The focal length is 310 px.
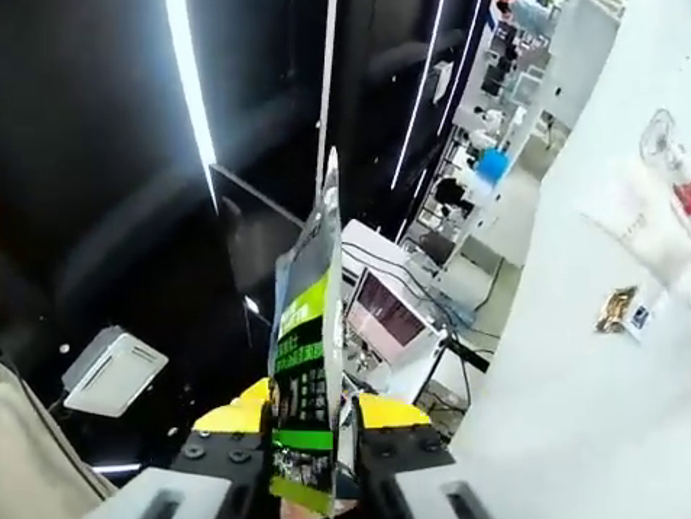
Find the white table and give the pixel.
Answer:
(603, 396)

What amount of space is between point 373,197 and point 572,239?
4.580 metres

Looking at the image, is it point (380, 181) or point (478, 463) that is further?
point (380, 181)

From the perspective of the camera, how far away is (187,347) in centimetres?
303.7

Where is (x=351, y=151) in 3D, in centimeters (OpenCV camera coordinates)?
(9.5, -139.5, 377.8)

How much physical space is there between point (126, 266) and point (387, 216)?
4502 millimetres

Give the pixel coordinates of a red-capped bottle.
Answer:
(687, 215)

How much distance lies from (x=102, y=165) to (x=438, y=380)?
2637mm

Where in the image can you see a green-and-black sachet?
(306,367)

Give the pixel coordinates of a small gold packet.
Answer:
[614, 309]

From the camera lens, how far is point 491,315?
9.633 ft

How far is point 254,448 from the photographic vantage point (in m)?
0.071

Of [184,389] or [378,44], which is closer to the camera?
[378,44]

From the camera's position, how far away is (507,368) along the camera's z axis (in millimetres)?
503

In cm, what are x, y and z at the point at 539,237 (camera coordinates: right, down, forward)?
(55.9, -6.5, 74.4)

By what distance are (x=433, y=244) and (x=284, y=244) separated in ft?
10.698

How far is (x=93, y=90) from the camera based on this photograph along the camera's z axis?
3.559 ft

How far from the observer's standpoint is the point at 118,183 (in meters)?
1.564

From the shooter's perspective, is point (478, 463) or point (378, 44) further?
point (378, 44)

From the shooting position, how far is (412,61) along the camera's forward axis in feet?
11.850

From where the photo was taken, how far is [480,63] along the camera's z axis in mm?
4017
